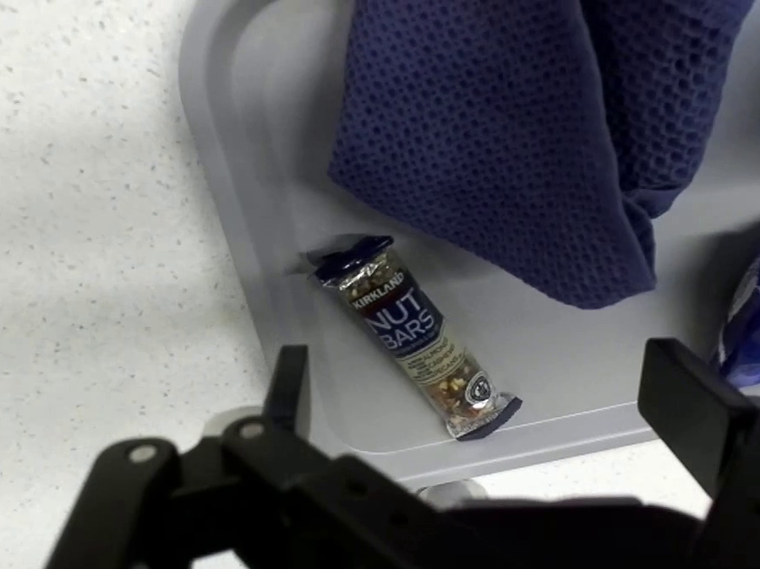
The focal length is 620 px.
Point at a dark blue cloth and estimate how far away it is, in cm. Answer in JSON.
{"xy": [489, 153], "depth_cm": 25.0}
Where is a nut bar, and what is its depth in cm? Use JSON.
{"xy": [417, 338], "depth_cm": 32.6}
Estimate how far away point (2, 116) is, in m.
0.276
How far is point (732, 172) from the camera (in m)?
0.317
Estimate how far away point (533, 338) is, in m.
0.357
